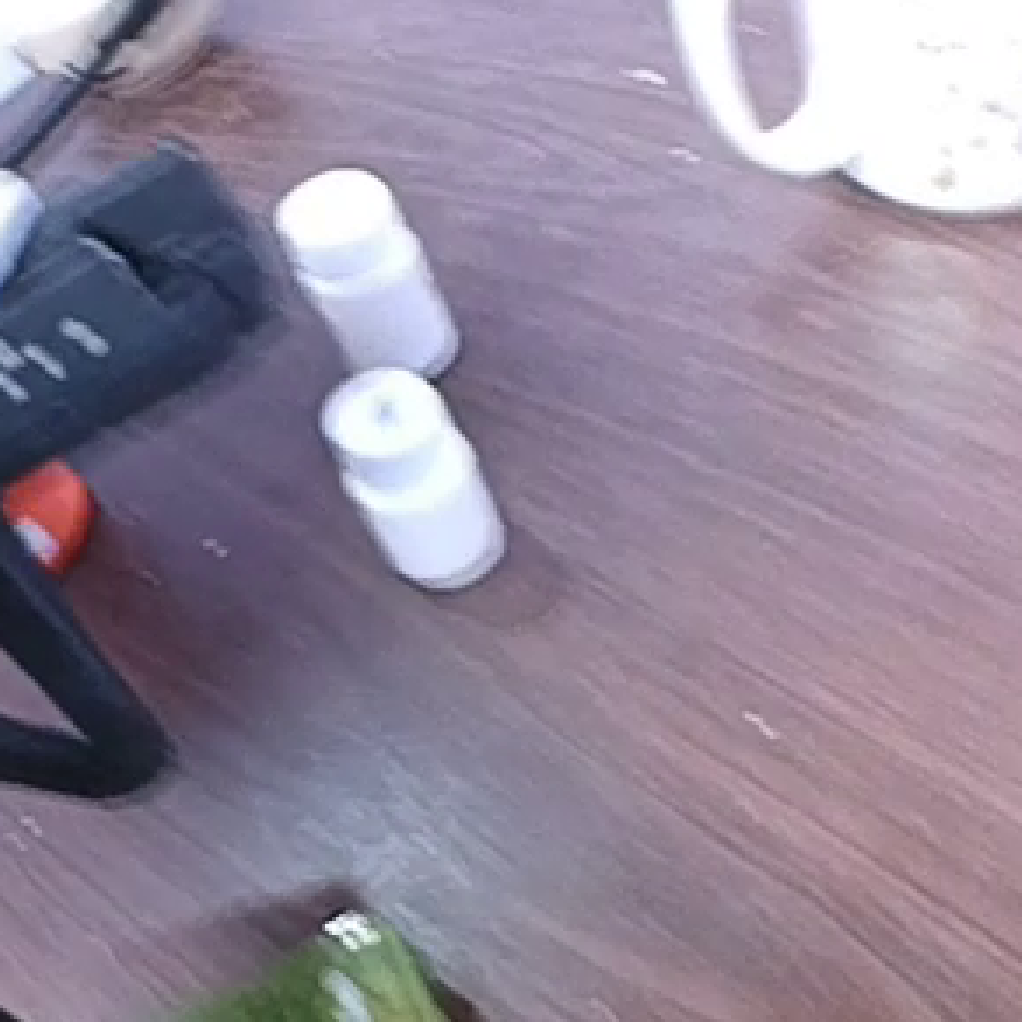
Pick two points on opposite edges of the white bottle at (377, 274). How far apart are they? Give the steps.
Physical span ≈ 3.3 cm
Edge pixels: (318, 308), (422, 249)
Span in the image = √((422 - 318)² + (308 - 249)²) = 120 px
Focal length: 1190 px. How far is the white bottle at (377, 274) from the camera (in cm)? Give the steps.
Depth = focal length · physical span / span in the image = 1190 · 3.3 / 120 = 32.7 cm
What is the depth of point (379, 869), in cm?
26.5
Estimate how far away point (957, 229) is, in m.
0.298
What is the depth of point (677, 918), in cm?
23.5
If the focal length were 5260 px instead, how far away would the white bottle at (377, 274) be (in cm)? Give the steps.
Depth = focal length · physical span / span in the image = 5260 · 3.3 / 120 = 144.7 cm
